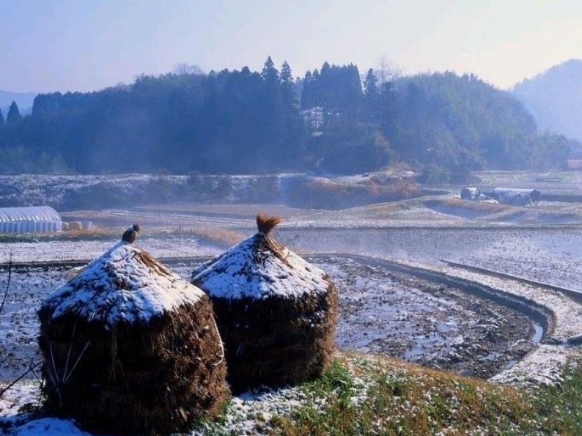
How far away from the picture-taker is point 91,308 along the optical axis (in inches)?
313

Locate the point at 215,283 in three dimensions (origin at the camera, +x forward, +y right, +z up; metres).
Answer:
(10.26, -1.02, -0.90)

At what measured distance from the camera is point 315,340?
10286 millimetres

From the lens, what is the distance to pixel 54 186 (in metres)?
78.6

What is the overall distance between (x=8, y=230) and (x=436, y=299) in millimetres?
30620

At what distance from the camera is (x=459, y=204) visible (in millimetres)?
60792

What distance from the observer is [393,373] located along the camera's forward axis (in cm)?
1177

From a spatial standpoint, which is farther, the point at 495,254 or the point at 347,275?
the point at 495,254

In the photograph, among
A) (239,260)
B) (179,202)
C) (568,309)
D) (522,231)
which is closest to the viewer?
(239,260)

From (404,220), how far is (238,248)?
4237cm

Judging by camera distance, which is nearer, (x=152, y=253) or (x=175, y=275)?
(x=175, y=275)

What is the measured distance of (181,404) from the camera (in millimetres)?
8183

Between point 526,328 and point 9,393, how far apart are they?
49.0 feet

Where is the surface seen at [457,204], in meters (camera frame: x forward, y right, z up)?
(60.80, 13.55, 1.07)

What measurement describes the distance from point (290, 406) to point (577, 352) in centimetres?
965

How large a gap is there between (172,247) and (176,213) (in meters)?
29.0

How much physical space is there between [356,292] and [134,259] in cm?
1670

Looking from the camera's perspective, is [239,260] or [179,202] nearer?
[239,260]

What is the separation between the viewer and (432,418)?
433 inches

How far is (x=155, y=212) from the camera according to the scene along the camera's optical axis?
65.5 metres

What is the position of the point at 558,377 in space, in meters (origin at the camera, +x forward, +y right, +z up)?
(14.75, 5.27, -3.15)

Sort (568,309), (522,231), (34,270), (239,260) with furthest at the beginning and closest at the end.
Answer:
(522,231) → (34,270) → (568,309) → (239,260)

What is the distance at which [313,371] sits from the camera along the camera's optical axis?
10.4m
